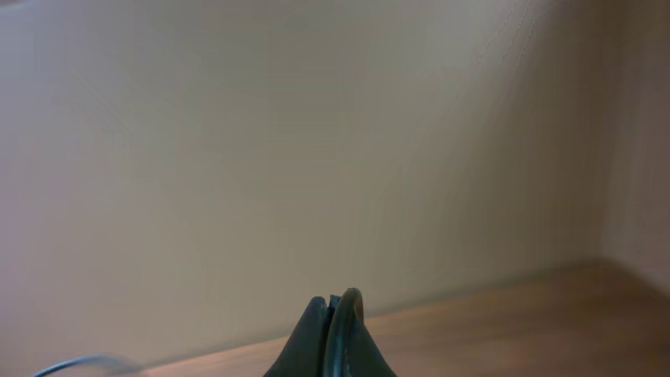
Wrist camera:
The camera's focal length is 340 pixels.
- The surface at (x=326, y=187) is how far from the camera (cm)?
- It's about 65.8 cm away.
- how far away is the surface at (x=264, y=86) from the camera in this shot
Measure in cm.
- Its depth is about 57.9 cm.
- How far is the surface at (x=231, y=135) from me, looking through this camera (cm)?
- About 60.7 cm from the camera.
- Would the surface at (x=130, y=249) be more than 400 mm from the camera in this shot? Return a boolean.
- True
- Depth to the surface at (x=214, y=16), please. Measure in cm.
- Estimated at 53.2 cm.
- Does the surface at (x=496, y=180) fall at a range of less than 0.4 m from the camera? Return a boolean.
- False
